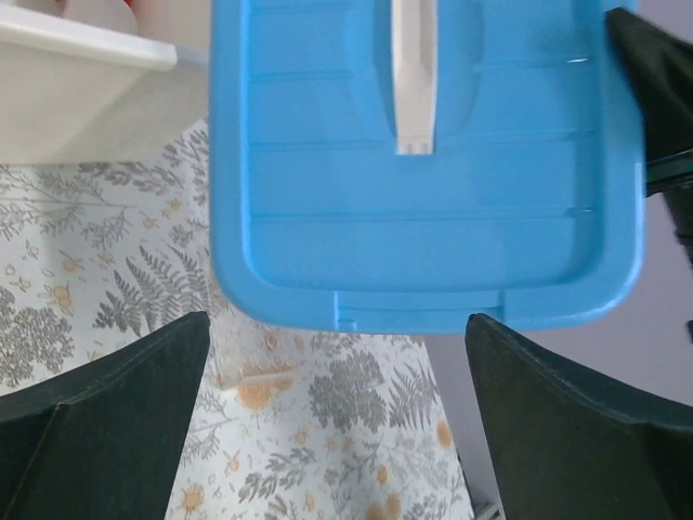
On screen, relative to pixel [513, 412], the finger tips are higher.
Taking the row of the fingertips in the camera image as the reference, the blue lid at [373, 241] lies above it.
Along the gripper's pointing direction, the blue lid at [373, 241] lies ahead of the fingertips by 9 cm.
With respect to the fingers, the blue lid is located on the right.
